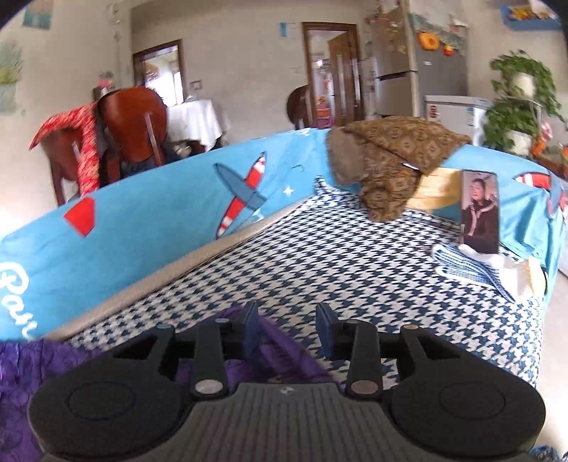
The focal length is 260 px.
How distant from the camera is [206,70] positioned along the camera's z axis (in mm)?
2947

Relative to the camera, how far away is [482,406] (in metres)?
0.04

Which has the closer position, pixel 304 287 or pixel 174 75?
pixel 304 287

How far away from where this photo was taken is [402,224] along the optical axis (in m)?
0.47

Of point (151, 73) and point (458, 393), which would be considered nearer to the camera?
point (458, 393)

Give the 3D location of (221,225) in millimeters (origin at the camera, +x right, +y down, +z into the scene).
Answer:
(-120, -38, 483)

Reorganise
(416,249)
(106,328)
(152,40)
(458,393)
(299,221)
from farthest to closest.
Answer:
(152,40)
(299,221)
(416,249)
(106,328)
(458,393)

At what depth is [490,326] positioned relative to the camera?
23.6 cm

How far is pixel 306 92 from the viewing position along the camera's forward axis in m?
1.74

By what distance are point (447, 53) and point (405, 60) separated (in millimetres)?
403

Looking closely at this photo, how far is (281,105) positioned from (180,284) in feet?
11.72

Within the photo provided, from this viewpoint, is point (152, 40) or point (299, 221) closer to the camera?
point (299, 221)

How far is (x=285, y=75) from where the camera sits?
3154 millimetres

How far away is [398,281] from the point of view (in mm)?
335

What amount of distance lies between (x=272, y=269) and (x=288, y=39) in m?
3.90

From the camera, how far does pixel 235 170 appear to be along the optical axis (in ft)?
1.64

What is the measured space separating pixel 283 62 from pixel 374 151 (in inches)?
138.89

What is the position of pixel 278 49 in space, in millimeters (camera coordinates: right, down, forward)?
(-101, -2755, 2967)

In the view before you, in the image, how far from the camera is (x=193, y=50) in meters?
2.78

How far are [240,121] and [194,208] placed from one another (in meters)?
3.36

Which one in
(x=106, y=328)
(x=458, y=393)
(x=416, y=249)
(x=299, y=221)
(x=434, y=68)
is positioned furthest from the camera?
(x=434, y=68)

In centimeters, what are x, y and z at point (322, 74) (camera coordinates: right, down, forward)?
(53.7, -252.5, 328.3)

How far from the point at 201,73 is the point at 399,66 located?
2648 mm
